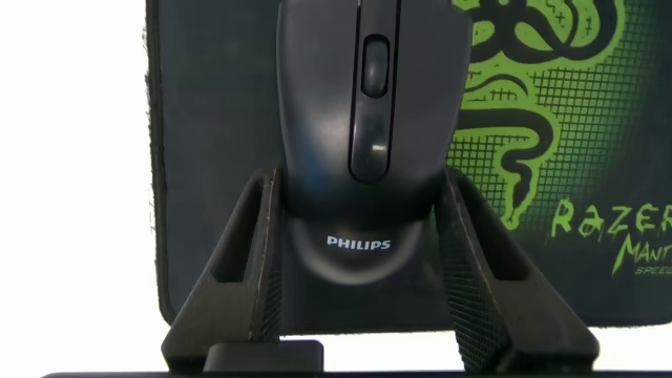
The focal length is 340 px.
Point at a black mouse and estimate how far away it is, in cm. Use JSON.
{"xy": [372, 63], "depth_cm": 8.9}
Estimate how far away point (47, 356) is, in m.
0.150
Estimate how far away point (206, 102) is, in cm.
13.4
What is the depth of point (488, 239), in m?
0.092
